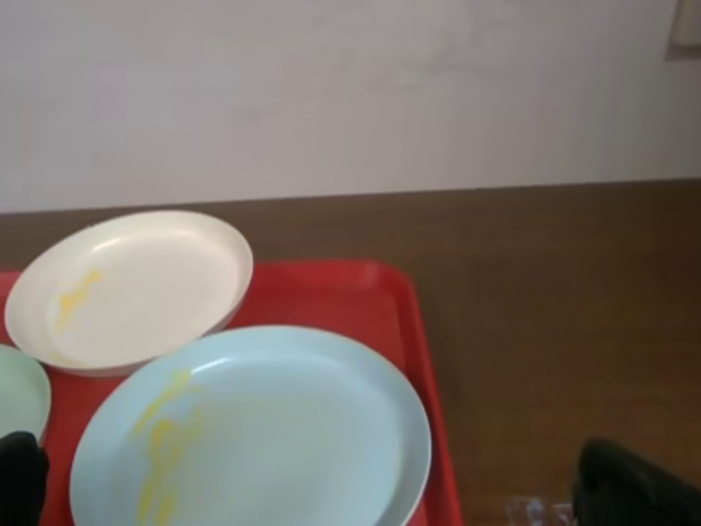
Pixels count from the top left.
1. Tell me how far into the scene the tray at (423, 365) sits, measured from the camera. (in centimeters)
35.3
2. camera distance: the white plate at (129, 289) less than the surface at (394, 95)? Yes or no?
yes
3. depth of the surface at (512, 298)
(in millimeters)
438
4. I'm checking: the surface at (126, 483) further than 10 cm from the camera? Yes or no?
yes
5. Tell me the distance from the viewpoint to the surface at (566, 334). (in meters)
0.398
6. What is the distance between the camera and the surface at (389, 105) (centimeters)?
58.6
